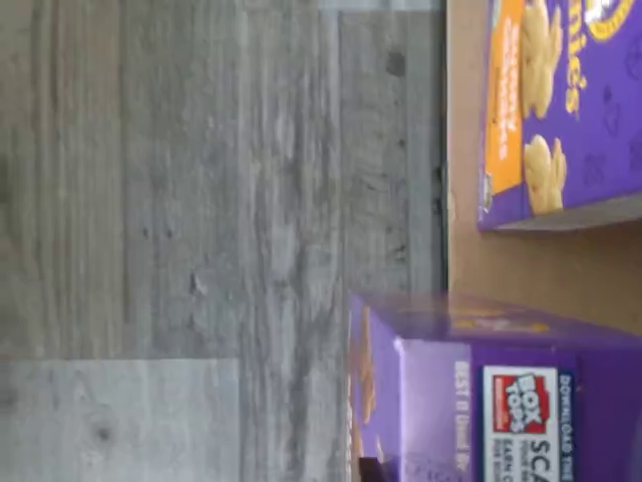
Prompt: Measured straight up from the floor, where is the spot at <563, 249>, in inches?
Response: 2.8 in

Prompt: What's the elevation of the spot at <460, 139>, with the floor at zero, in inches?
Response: 2.6 in

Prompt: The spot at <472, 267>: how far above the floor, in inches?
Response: 2.7 in

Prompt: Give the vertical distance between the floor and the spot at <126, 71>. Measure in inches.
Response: 0.0 in

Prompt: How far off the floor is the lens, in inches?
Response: 17.0 in

